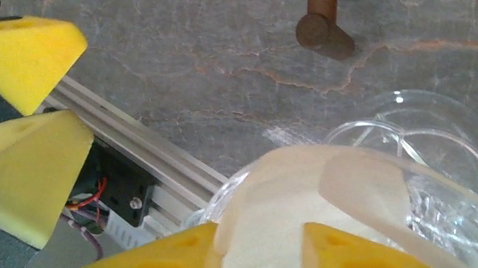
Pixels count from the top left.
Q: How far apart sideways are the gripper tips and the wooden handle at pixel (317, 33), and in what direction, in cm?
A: 2.9 right
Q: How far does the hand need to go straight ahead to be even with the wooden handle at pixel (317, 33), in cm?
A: 11.0
